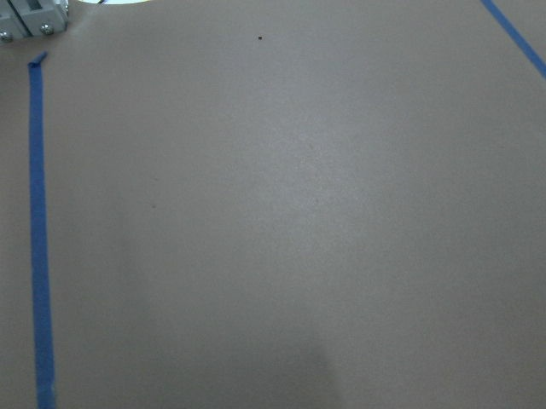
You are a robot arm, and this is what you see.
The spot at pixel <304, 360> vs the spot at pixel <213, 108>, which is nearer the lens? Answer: The spot at pixel <304, 360>.
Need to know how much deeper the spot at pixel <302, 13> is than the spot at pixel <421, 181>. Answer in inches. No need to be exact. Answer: 3 in.
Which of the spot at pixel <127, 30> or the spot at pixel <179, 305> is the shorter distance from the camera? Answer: The spot at pixel <179, 305>.
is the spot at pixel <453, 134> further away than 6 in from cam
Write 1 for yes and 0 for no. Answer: 1
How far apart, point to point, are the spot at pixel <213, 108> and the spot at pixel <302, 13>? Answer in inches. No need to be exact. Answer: 5 in.
